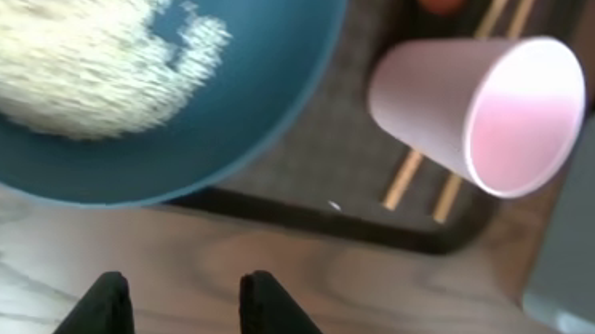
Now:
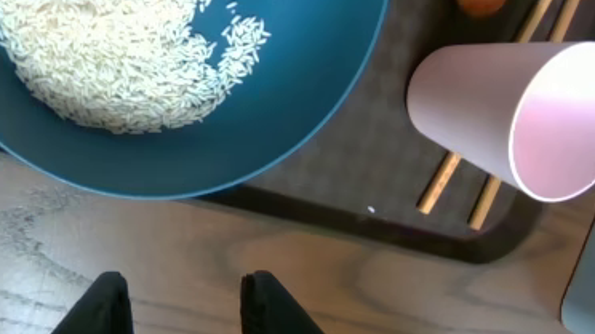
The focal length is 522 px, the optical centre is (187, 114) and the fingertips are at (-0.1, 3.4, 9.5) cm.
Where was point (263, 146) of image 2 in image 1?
[225, 147]
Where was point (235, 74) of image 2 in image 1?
[197, 76]
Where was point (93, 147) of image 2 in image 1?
[50, 154]
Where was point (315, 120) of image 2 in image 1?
[275, 120]
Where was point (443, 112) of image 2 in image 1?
[404, 108]
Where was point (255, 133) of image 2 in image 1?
[217, 136]
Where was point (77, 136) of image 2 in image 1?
[33, 143]
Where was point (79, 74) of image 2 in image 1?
[34, 79]
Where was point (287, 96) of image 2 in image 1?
[248, 98]
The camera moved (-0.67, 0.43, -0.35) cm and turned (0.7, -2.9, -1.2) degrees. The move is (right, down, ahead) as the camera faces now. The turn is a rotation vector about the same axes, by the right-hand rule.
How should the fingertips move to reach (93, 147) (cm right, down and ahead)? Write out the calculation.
Match in image 1: (50, 154)
Lens distortion: small
Corrected for the turn = (50, 154) rotated by (-0.7, 2.9, 1.2) degrees = (77, 157)
Disparity in x = 77 - 93 = -16 px
Pixels from centre = 77 - 187 = -110 px
Depth = (focal length · move right - pixels from centre · move ahead) / disparity = (522 · (-0.67) - (-110) · (-0.35)) / (-16) = (-349.74 - 38.5) / (-16) = -388.24 / (-16) = 24.3 cm
Right of the camera = (x - centre x) · depth / focal length = (93 - 187) · 24.3 / 522 = -4.4 cm
Down from the camera = (y - centre y) · depth / focal length = (147 - 114) · 24.3 / 522 = 1.5 cm
From the fingertips = (right, down, depth) - fingertips = (-4.4, 1.5, 24.3) - (-0.1, 3.4, 9.5) = (-4.3, -1.9, 14.8) cm
Is that point where the fingertips would close? no
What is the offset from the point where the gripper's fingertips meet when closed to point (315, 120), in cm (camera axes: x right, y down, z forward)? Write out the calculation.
Match in image 1: (275, 120)
Lens distortion: small, but there's too little parallax to triangulate reliably
Depth by eye ≈ 23.8 cm
Right of the camera = (x - centre x) · depth / focal length = (315 - 187) · 23.8 / 522 = 5.8 cm
Down from the camera = (y - centre y) · depth / focal length = (120 - 114) · 23.8 / 522 = 0.3 cm
From the fingertips = (right, down, depth) - fingertips = (5.8, 0.3, 23.8) - (-0.1, 3.4, 9.5) = (5.9, -3.1, 14.3) cm
Is that point where the fingertips would close? no
